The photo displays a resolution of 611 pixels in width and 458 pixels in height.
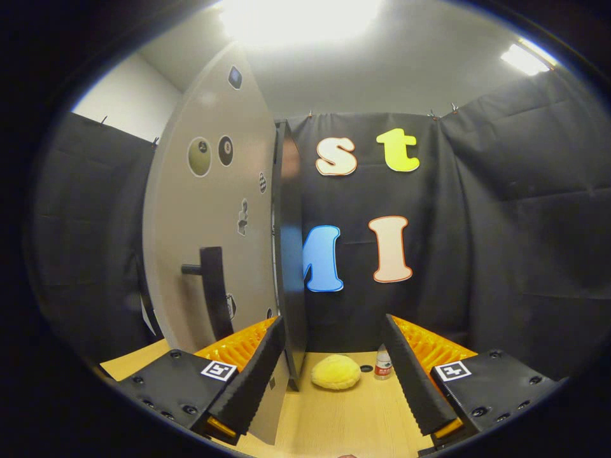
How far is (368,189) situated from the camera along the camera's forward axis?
86.0 cm

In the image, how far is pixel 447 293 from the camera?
69.5cm

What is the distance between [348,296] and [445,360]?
0.802 meters

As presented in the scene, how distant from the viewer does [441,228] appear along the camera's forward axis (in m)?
0.747

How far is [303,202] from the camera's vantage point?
90.3 centimetres

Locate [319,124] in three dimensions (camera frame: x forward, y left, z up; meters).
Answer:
(0.955, -0.051, 0.622)

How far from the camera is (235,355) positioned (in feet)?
0.286

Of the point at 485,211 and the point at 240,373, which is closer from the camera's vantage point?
the point at 240,373

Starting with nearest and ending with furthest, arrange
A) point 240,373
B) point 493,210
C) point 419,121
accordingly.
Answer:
point 240,373 → point 493,210 → point 419,121

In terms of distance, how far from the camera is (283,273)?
0.509 meters

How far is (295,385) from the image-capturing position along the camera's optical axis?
494 millimetres

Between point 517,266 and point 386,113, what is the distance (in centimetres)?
106.4

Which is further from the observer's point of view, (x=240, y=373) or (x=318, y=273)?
(x=318, y=273)

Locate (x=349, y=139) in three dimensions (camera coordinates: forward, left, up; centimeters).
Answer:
(91.1, -19.7, 50.1)

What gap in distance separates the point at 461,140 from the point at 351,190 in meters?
0.616

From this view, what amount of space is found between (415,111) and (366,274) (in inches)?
41.90

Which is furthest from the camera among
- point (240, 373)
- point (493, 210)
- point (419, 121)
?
point (419, 121)

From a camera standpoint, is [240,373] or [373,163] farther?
[373,163]

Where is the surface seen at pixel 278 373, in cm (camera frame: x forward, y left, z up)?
(42.6, 9.4, -43.4)

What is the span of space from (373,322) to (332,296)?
9.13 inches

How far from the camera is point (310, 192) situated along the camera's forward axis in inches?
35.57

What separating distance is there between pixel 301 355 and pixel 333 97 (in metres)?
1.486

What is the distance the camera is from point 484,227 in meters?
0.599
